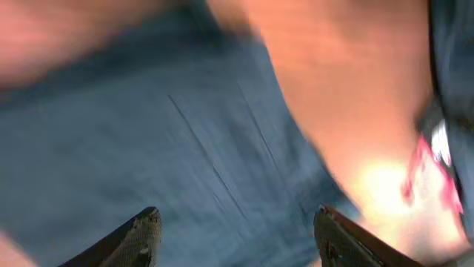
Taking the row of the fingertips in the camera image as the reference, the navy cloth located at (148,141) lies above it.
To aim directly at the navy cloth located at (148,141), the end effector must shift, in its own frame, down.
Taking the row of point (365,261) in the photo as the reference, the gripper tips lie above it.
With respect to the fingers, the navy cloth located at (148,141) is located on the left.
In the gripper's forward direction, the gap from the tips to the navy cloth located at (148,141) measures 12.5 centimeters.
